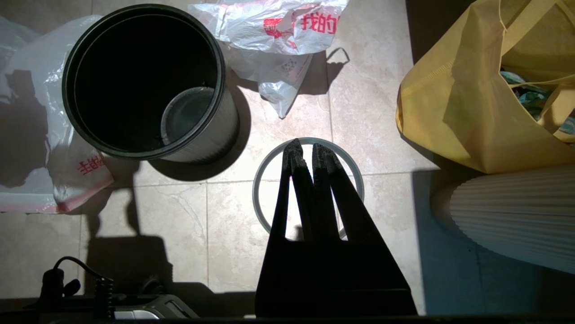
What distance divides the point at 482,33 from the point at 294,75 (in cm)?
33.0

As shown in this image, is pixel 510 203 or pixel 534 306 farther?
pixel 534 306

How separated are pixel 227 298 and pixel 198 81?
0.502 metres

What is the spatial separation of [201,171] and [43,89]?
1.179ft

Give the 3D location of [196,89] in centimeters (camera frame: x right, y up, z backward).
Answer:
(-21.5, 16.8, -66.8)

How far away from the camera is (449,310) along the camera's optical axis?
0.616 meters

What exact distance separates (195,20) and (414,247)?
0.609 metres

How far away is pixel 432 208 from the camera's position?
0.650 m

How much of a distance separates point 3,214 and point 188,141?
0.699 meters

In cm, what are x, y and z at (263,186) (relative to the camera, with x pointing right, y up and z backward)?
(-6.2, -5.6, -67.6)

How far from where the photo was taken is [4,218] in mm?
725

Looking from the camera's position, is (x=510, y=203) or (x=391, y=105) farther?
(x=391, y=105)

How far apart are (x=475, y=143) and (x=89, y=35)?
2.167 feet

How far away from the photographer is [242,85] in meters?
0.705

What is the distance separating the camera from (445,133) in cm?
55.8

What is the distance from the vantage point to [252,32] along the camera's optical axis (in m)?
0.425

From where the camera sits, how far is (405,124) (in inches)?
24.94

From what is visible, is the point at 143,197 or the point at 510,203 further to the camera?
the point at 143,197

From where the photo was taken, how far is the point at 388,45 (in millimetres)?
688

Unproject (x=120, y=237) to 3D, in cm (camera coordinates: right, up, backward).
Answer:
(-41.4, -18.3, -70.0)

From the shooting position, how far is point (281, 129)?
683 mm
